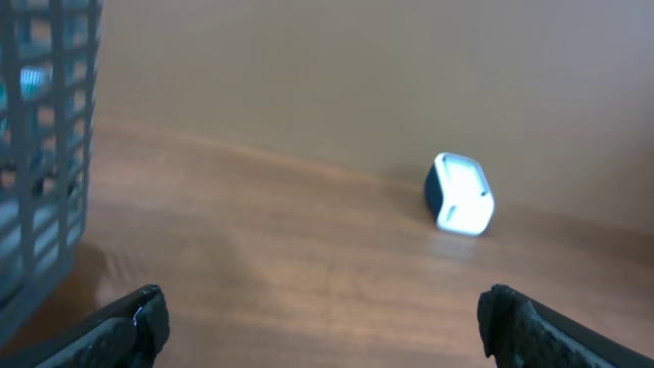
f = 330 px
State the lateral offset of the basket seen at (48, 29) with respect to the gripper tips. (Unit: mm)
148 left
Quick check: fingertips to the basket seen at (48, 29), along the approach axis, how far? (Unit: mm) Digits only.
122
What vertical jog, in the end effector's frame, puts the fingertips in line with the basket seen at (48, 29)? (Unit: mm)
70 up
